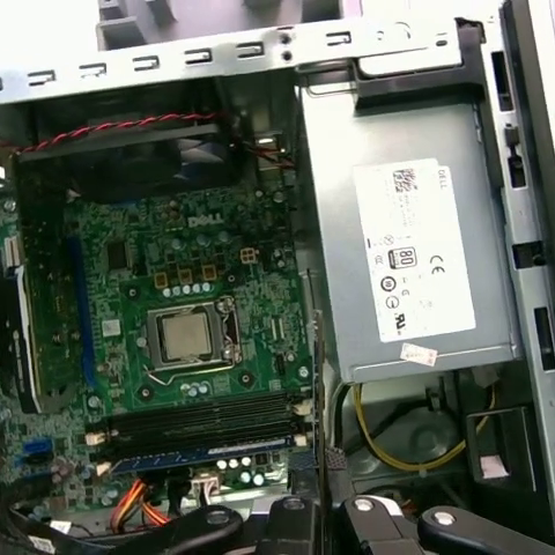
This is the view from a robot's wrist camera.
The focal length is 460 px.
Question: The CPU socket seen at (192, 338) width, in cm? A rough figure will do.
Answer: I'd put it at 7 centimetres.

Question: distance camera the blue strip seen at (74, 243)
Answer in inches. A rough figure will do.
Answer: Somewhere near 13 inches.

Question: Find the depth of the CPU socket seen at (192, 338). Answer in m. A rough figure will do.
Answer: I'd say 0.33 metres.

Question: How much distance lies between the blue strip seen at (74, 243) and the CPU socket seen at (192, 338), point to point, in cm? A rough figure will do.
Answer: Roughly 11 centimetres in a straight line.

